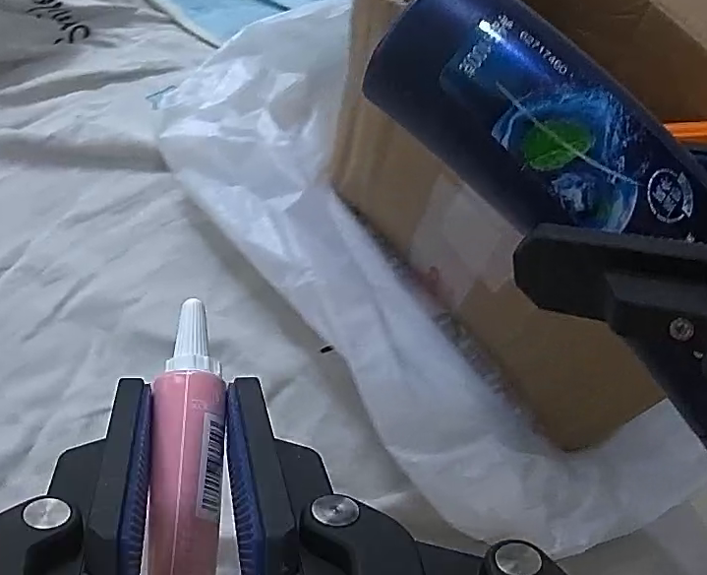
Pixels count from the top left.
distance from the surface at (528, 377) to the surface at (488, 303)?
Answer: 4.6 cm.
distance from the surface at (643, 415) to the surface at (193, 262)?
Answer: 28.5 cm.
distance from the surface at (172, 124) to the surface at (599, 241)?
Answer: 28.1 cm.
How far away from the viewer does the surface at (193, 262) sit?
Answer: 34.2 cm.
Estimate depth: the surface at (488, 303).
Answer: 30.3 cm.
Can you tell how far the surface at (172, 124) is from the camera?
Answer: 33.0 cm.
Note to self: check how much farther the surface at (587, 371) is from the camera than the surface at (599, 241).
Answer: 16.3 cm.
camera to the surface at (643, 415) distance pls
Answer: 32.9 cm.
